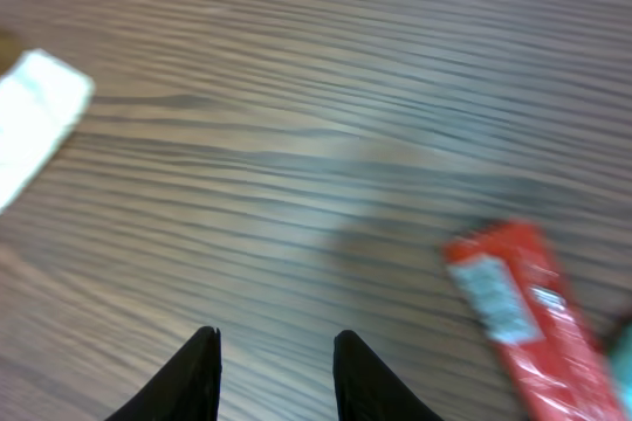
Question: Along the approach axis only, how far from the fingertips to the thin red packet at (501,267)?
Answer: 2.1 in along the approach axis.

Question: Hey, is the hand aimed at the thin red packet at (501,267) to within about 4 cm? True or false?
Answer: false

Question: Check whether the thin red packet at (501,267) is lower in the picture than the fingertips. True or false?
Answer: False.

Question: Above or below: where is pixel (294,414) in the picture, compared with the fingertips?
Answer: Pixel (294,414) appears below the fingertips in the picture.

